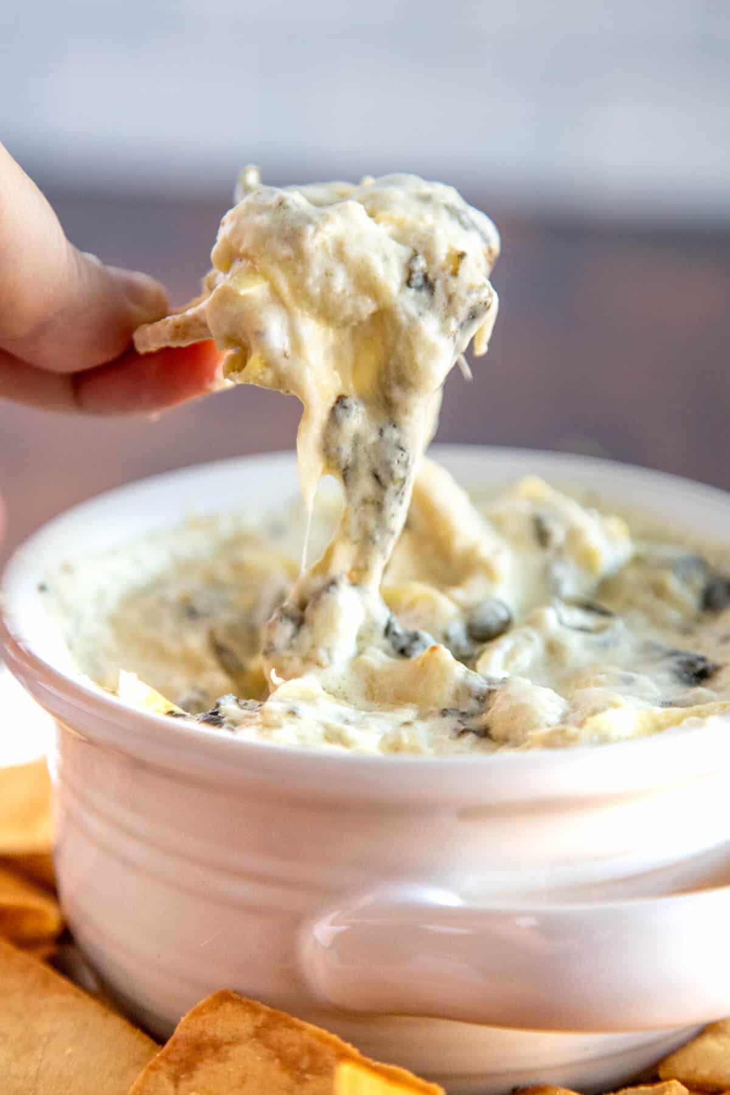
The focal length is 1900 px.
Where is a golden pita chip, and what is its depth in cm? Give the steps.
Location: (175, 328)
Opposite edges: (135, 346), (205, 313)
Span in the image = √((205 - 135)² + (346 - 313)²) = 77 px
True span ≈ 1.3 cm
Distance from the camera = focal length × true span / span in the image = 1900 × 1.3 / 77 = 32.1 cm
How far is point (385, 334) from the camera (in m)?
0.314
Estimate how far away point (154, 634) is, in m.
0.345
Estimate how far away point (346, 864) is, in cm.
27.1
